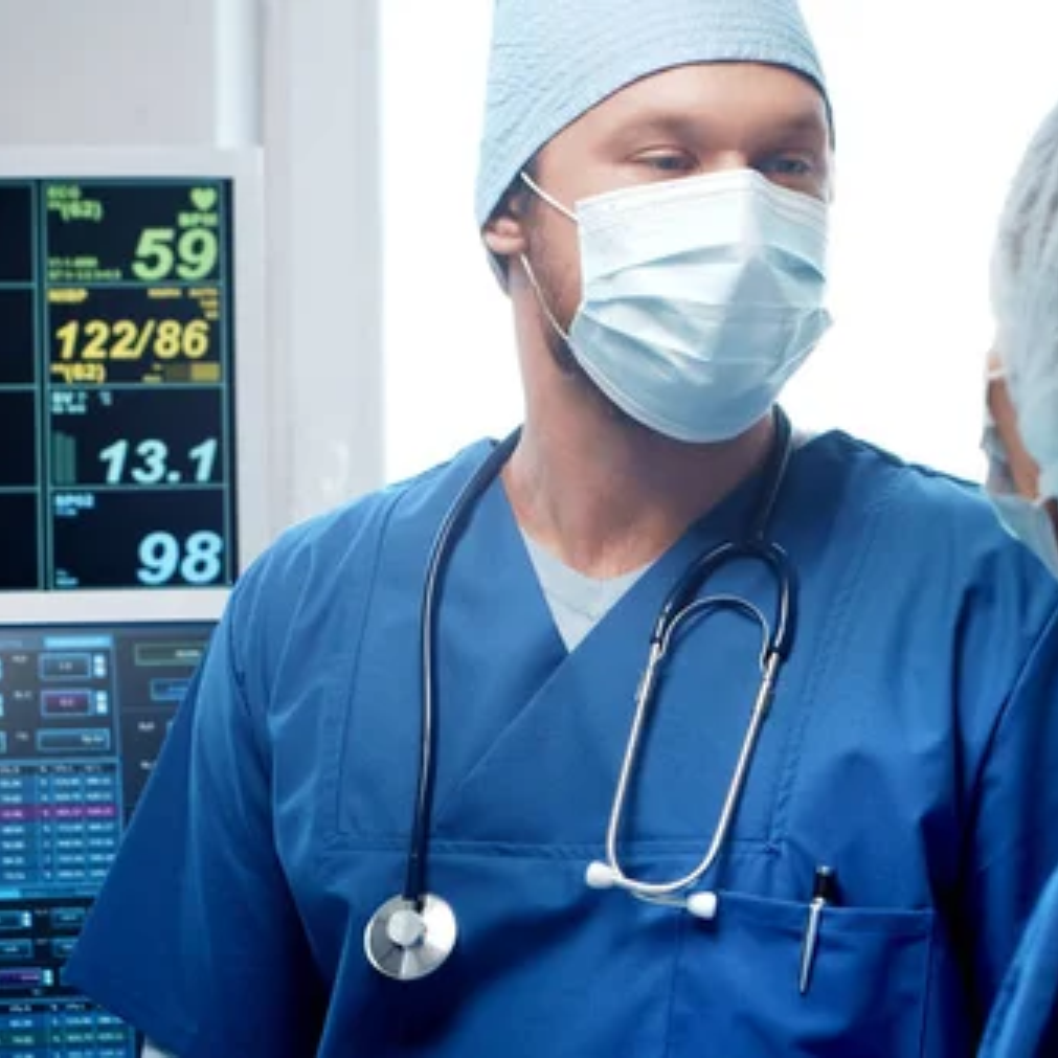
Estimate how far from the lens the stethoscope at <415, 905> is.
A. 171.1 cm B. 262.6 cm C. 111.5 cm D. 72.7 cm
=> A
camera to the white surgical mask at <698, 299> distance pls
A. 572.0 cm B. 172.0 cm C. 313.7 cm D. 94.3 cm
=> B
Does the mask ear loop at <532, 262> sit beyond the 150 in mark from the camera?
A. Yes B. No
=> B
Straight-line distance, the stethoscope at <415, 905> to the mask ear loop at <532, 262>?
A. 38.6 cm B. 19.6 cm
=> A
